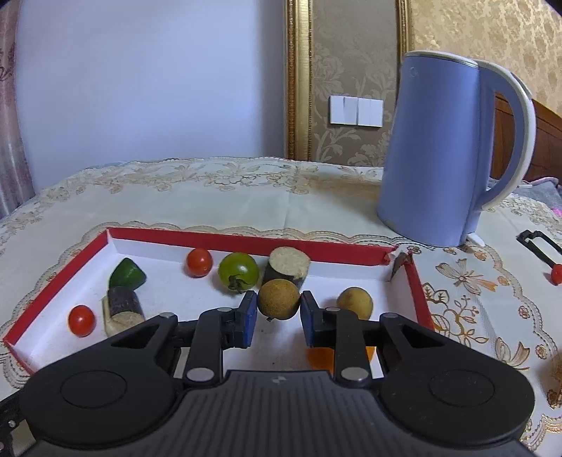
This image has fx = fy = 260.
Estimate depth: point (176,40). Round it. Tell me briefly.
That's 0.66 meters.
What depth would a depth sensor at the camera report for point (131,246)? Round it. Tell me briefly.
Roughly 0.27 meters.
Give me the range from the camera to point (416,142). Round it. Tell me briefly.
Roughly 0.26 meters.
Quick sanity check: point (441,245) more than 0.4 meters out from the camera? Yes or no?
no
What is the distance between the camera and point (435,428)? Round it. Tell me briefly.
0.03 meters from the camera.
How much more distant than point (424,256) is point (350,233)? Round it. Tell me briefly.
0.05 meters farther.
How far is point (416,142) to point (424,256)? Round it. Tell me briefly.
Somewhere around 0.13 meters.
